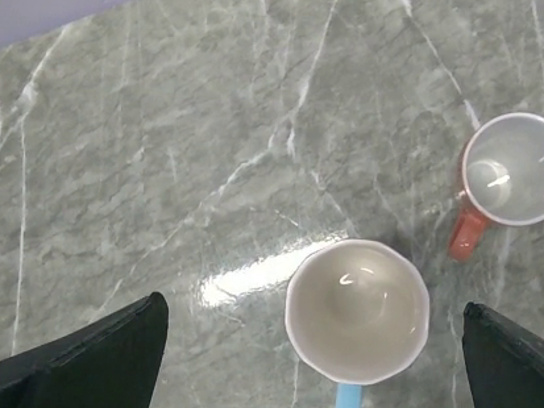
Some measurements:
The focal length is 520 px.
Q1. If the picture were rotated 90 degrees to the left, would the light blue cup near x=357, y=299 sit above or below the orange-red mug near x=515, y=174?
A1. below

Q2. If you were moving the light blue cup near x=357, y=299 instead, would you move it right or left, as the camera sees it, to put it dead centre?
A2. left

